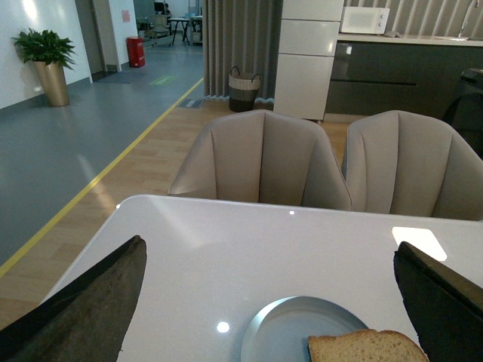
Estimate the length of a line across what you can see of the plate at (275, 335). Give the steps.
True span ≈ 16.6 cm
Edges: (247, 329), (359, 329)
Apparent span = 359 - 247 = 112 px
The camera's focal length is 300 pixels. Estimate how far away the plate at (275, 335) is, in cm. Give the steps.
Depth = focal length * true span / apparent span = 300 * 16.6 / 112 = 44.5 cm
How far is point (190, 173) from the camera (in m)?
0.802
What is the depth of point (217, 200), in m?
0.779
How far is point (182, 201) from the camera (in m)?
0.769
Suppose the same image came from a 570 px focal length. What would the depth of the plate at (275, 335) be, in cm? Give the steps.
Depth = focal length * true span / apparent span = 570 * 16.6 / 112 = 84.5 cm
